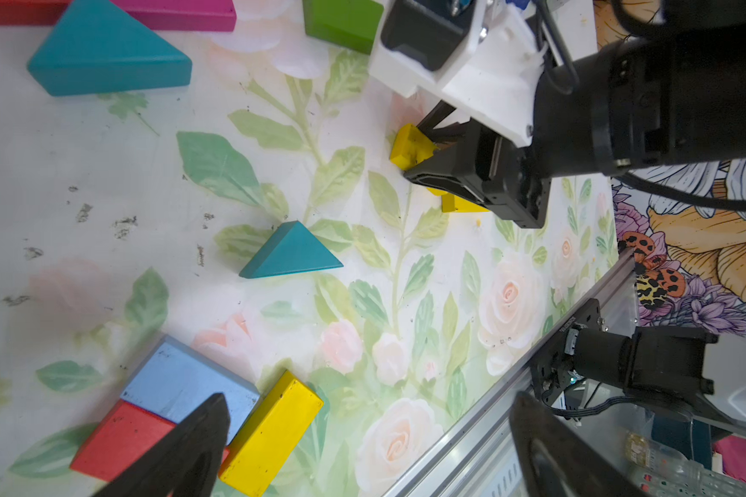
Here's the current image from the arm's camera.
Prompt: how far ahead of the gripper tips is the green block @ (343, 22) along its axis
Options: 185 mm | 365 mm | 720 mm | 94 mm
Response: 185 mm

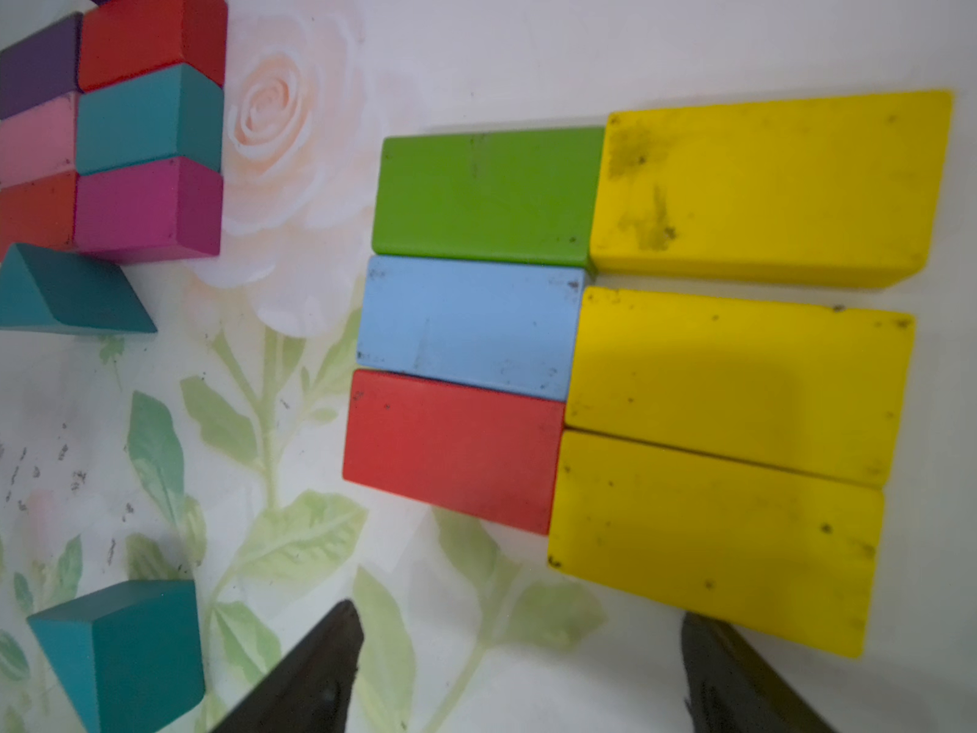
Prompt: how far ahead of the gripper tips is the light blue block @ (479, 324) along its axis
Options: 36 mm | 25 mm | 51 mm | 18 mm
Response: 36 mm

